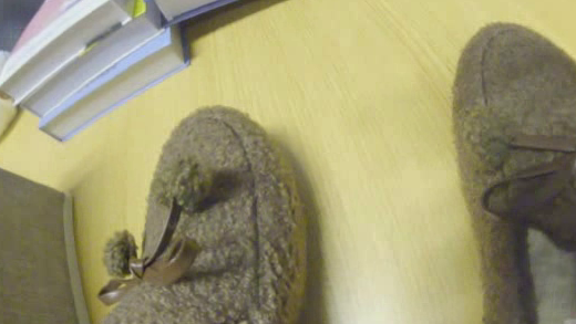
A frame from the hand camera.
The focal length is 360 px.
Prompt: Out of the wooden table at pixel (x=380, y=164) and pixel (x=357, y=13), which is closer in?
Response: Should be the wooden table at pixel (x=380, y=164).

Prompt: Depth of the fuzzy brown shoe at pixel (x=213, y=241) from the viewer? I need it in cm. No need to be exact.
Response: The depth is 13 cm.

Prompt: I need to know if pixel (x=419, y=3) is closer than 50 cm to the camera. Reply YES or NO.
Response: YES

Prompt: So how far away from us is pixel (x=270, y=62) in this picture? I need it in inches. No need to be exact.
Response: Roughly 11 in.

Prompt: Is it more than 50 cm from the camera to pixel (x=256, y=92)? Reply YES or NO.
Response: NO

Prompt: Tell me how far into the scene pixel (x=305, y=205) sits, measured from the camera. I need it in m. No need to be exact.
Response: About 0.20 m.

